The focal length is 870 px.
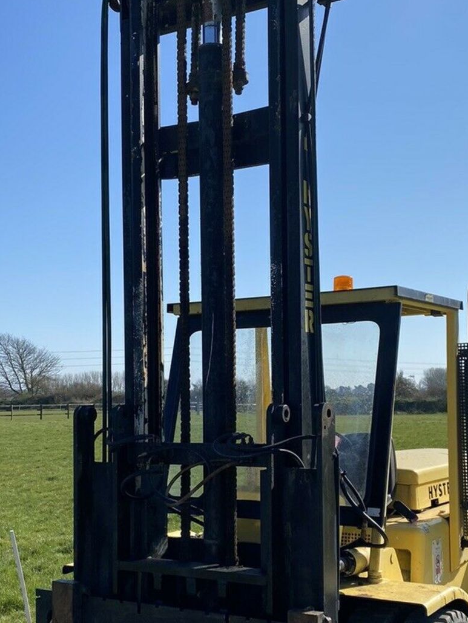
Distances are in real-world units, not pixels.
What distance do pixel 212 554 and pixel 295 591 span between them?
0.57 meters

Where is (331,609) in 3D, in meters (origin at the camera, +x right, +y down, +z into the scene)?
(0.40, 1.21, 3.43)

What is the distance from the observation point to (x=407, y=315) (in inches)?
183

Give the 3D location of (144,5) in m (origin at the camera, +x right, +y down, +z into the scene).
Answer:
(-0.43, -1.47, 4.35)

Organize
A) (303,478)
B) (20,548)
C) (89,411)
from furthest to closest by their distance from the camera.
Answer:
(20,548), (89,411), (303,478)

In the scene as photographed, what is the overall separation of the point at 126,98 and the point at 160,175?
1.31 feet

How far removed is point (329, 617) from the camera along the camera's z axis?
3.39 metres

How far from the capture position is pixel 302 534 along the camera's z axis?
11.3 ft

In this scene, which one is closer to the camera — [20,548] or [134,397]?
[134,397]

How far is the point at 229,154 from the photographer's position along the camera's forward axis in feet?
13.1

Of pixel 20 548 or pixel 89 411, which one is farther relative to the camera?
pixel 20 548

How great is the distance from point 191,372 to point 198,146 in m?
1.22

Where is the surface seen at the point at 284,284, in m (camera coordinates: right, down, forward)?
(0.22, -0.11, 3.81)

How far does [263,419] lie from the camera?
5023 mm

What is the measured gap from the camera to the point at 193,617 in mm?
3619

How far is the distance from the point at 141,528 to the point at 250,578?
708 millimetres

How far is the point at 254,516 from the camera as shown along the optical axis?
4.34m

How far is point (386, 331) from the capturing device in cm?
439

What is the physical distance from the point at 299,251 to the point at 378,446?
1138 mm

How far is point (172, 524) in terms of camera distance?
5387mm

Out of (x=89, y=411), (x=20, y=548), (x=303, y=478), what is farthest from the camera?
(x=20, y=548)

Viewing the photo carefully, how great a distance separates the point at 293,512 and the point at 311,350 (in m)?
0.76
